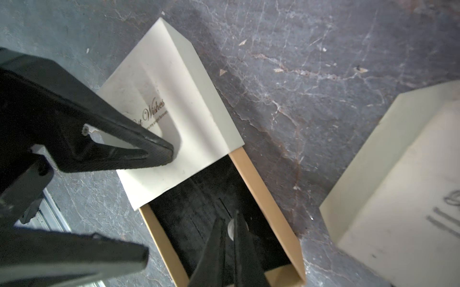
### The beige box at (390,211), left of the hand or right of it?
right

